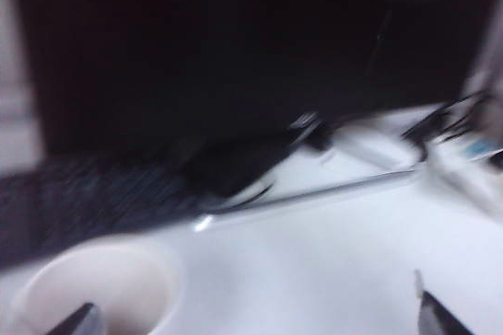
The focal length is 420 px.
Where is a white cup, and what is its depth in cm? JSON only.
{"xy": [126, 275], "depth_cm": 27.9}
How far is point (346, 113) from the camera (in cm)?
53.6
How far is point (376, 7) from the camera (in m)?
0.462
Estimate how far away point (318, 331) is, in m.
0.373
